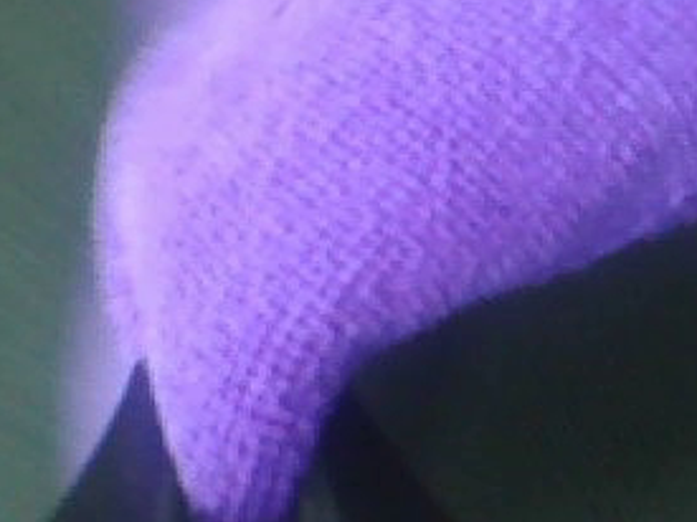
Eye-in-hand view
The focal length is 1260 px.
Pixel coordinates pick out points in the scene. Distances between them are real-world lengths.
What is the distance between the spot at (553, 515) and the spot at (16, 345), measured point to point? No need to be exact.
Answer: ~4in
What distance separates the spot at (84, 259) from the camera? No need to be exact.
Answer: ~10in
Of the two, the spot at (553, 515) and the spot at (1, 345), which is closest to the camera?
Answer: The spot at (553, 515)
